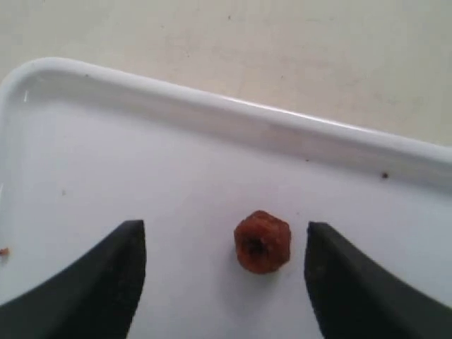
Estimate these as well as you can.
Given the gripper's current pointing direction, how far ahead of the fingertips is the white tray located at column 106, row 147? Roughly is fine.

It's 0.07 metres.

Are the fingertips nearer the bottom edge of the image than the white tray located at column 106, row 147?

Yes.

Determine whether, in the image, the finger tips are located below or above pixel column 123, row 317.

In the image, the finger tips are above pixel column 123, row 317.

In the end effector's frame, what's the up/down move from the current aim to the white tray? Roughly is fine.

Estimate: 0.01 metres up.

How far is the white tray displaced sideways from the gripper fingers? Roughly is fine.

0.06 metres to the left, roughly.

